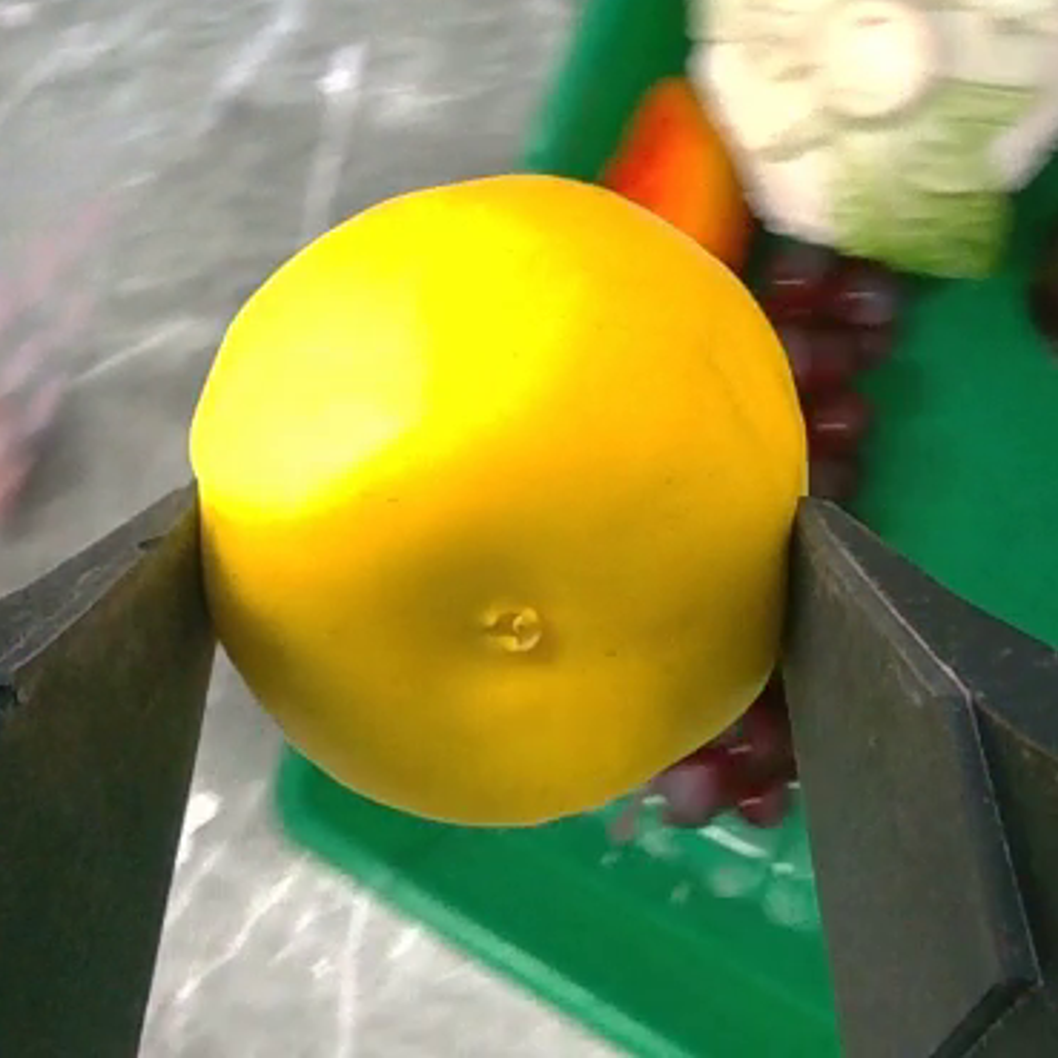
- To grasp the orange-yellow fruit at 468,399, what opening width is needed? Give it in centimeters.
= 6.8
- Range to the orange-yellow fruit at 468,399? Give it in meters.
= 0.124
